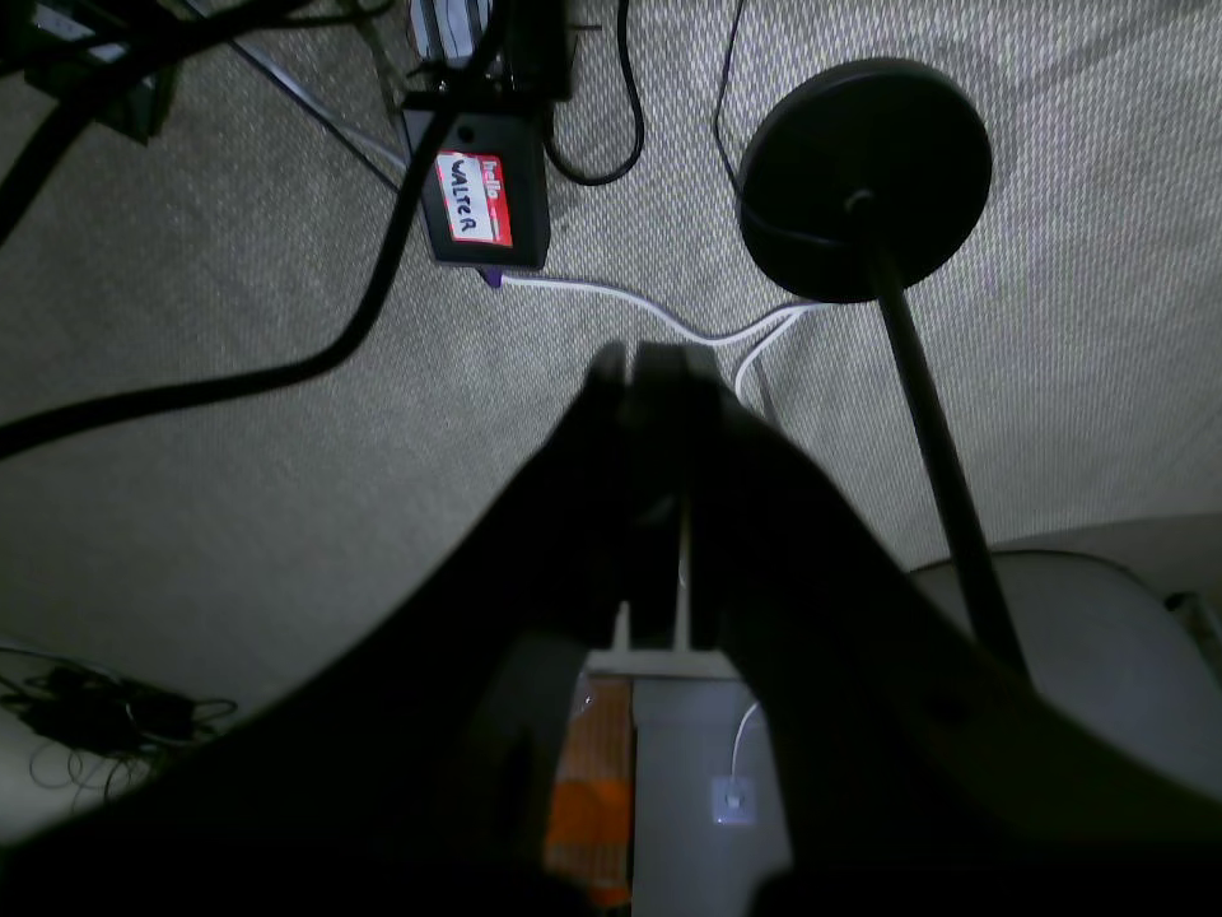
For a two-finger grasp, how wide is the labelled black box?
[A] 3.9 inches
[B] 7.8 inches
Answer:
[A] 3.9 inches
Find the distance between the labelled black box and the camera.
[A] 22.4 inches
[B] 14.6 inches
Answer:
[A] 22.4 inches
